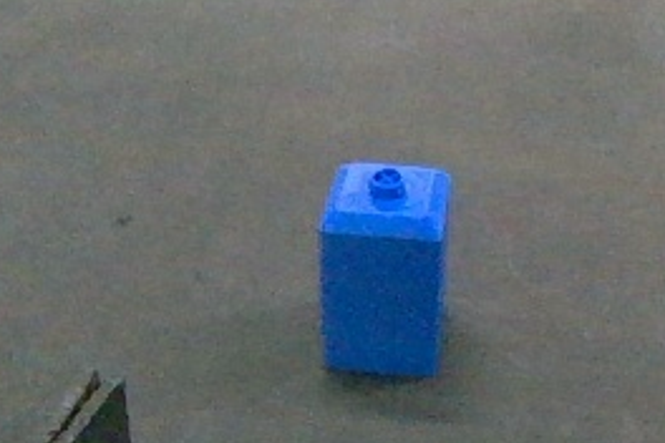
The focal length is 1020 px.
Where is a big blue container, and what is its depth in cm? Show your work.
Location: (386, 215)
Endpoints: (377, 372), (388, 163)
Size in pixels = sqrt((388 - 377)^2 + (372 - 163)^2) = 209 px
Actual size ≈ 8.2 cm
Depth = focal length * actual size / size in pixels = 1020 * 8.2 / 209 = 40.0 cm
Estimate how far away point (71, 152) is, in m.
0.538
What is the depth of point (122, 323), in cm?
41.9
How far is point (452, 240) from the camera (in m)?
0.479
